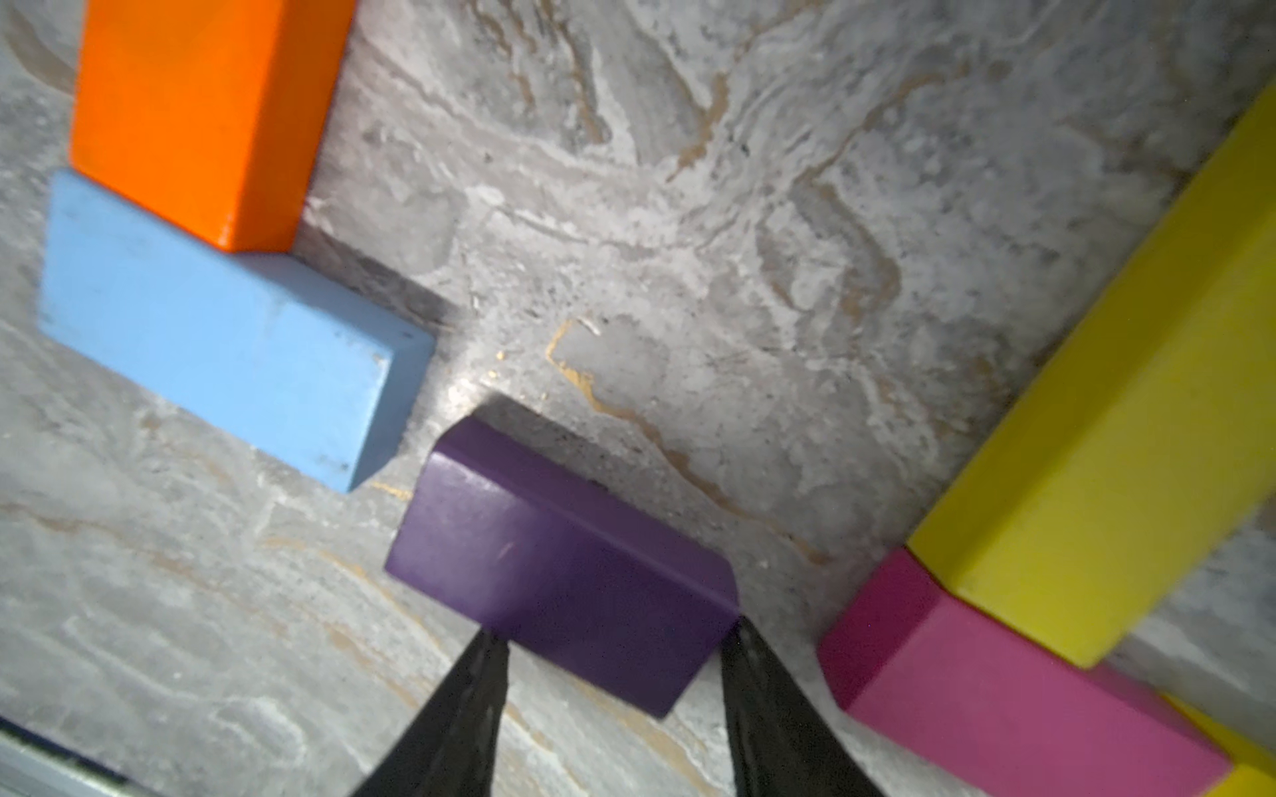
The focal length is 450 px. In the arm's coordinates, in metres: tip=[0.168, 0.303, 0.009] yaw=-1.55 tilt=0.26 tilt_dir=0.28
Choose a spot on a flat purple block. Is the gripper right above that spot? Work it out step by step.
Flat purple block: at (558, 572)
Going straight down, the gripper lands at: (623, 646)
Offset right in the picture ≈ -0.012 m
Offset up in the picture ≈ 0.022 m
Picture right, in the arm's axes = (cos(yaw), sin(yaw)) = (cos(-1.55), sin(-1.55)) = (0.021, -1.000)
Picture up, in the arm's axes = (-sin(yaw), cos(yaw)) = (1.000, 0.021)
Move = offset right × picture right + offset up × picture up = -0.012 × (0.021, -1.000) + 0.022 × (1.000, 0.021) = (0.022, 0.012) m
Goal = tip + move = (0.168, 0.303) + (0.022, 0.012) = (0.190, 0.315) m
Length of the move = √(0.022² + 0.012²) = 0.025 m
Lined up (within 0.02 m)? 0.025 ≥ 0.02, so no
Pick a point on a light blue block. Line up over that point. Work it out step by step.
Light blue block: at (220, 332)
Going straight down, the gripper lands at: (623, 646)
Offset right in the picture ≈ -0.068 m
Offset up in the picture ≈ 0.061 m
Picture right, in the arm's axes = (cos(yaw), sin(yaw)) = (cos(-1.55), sin(-1.55)) = (0.021, -1.000)
Picture up, in the arm's axes = (-sin(yaw), cos(yaw)) = (1.000, 0.021)
Move = offset right × picture right + offset up × picture up = -0.068 × (0.021, -1.000) + 0.061 × (1.000, 0.021) = (0.060, 0.069) m
Goal = tip + move = (0.168, 0.303) + (0.060, 0.069) = (0.228, 0.372) m
Length of the move = √(0.060² + 0.069²) = 0.091 m
Lined up before moving (within 0.02 m)? 0.091 ≥ 0.02, so no
